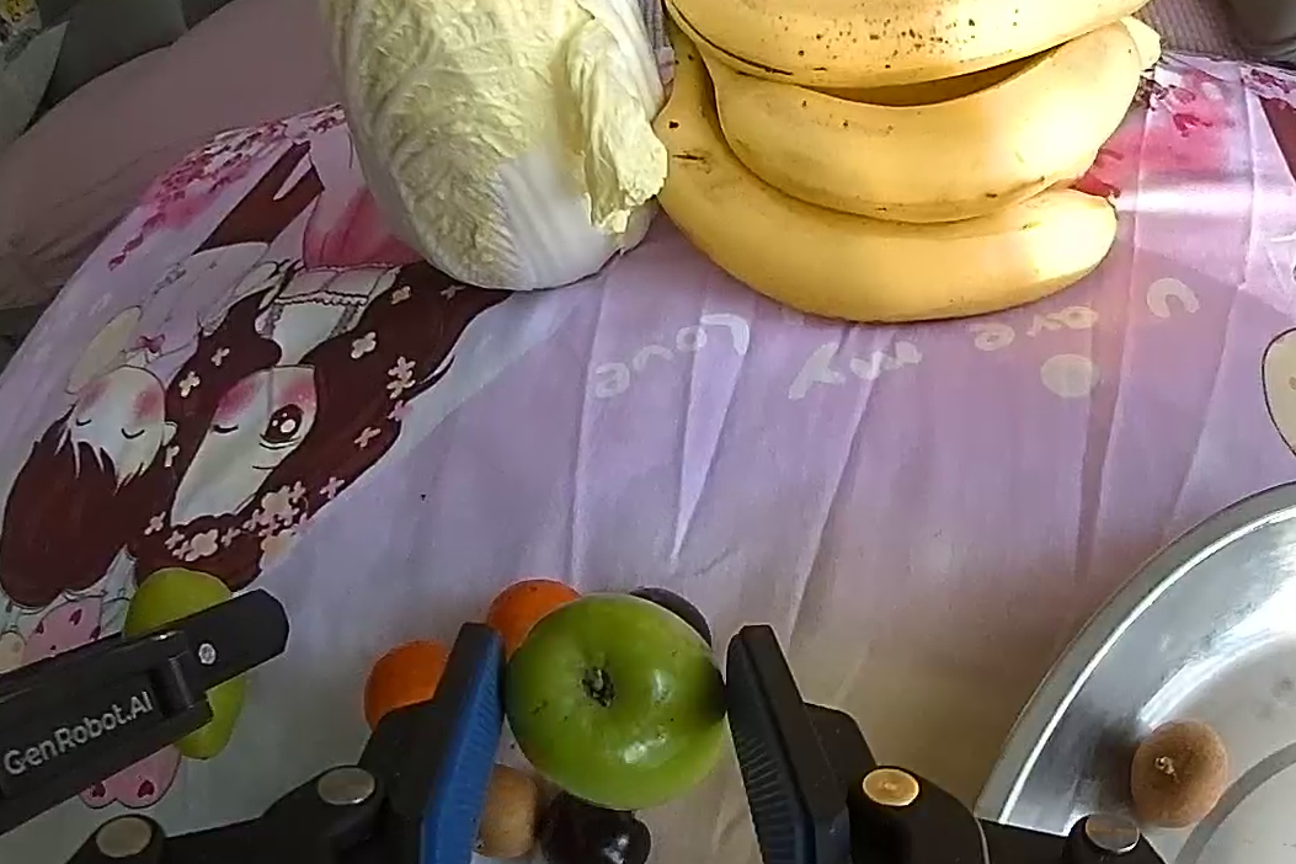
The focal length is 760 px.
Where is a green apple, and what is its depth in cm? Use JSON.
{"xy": [609, 691], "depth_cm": 10.6}
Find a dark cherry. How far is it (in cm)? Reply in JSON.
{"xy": [582, 840], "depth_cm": 16.4}
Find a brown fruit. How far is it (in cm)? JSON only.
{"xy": [1178, 779], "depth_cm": 12.1}
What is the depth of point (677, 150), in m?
0.242
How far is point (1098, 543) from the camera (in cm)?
17.2
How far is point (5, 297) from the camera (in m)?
1.083
